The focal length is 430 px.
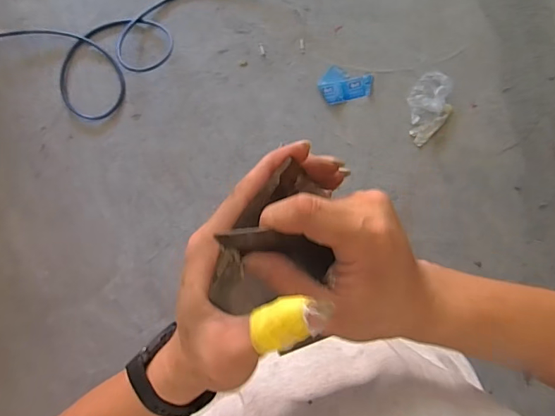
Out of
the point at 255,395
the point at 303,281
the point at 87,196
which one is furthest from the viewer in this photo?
the point at 87,196

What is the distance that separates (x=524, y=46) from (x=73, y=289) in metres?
1.64

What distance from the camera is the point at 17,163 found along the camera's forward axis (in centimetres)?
141.0

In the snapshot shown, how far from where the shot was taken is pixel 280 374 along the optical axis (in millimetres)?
366

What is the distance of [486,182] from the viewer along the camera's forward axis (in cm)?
133.8

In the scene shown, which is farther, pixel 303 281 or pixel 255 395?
pixel 255 395

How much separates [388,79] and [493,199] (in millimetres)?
501

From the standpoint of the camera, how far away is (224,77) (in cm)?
139.1

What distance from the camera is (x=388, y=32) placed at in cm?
134.9

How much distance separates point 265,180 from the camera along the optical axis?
24.9 centimetres

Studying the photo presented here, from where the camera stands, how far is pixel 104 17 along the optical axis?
54.34 inches

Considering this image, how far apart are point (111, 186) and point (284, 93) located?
2.156 feet

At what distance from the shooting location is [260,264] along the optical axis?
25.0cm

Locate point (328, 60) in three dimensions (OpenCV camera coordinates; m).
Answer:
(0.164, -0.469, 1.363)

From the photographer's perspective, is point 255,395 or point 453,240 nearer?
point 255,395

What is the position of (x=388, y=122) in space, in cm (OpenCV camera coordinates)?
(35.0, -27.0, 135.2)

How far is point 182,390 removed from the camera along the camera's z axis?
0.28 m

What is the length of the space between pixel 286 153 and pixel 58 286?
140.9 cm

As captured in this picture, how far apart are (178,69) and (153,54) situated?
0.10 meters

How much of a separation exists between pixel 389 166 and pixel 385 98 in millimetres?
230

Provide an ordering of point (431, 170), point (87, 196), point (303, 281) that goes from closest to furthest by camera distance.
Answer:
point (303, 281) → point (431, 170) → point (87, 196)

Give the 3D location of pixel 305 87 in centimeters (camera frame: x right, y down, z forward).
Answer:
(9.0, -38.2, 136.7)
